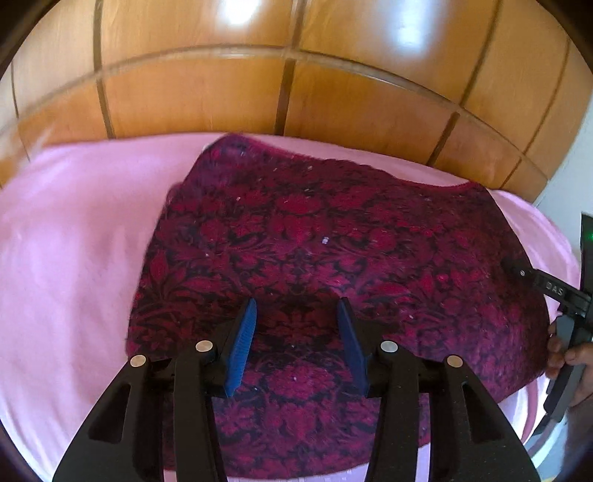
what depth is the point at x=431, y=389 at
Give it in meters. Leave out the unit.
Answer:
0.060
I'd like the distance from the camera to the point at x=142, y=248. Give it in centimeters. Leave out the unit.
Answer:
18.6
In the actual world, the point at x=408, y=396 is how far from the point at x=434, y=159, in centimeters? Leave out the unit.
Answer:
57.8
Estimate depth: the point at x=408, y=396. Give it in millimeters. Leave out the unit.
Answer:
50
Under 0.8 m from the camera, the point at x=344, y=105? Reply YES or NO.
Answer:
YES
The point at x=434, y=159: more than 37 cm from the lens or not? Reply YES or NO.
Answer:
YES
